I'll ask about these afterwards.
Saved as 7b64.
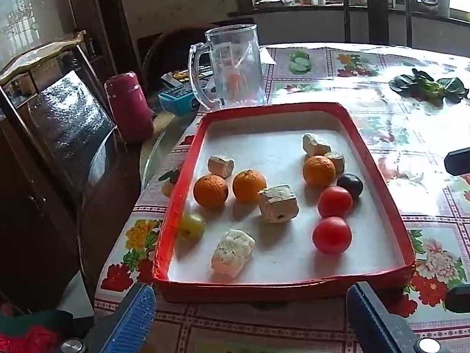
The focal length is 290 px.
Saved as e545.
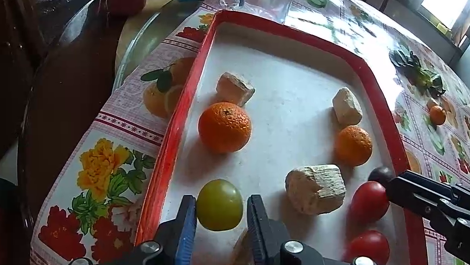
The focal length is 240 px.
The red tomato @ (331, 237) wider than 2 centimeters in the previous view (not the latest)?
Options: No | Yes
Yes

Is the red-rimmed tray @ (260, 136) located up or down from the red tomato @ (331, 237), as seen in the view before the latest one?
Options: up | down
up

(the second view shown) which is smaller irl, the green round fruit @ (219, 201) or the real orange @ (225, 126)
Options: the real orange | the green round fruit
the green round fruit

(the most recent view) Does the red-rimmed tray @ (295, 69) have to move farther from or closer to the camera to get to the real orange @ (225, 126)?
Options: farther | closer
closer

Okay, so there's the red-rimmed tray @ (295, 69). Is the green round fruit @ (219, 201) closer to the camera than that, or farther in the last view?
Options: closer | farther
closer

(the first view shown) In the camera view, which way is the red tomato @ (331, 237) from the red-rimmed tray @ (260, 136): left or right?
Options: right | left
right

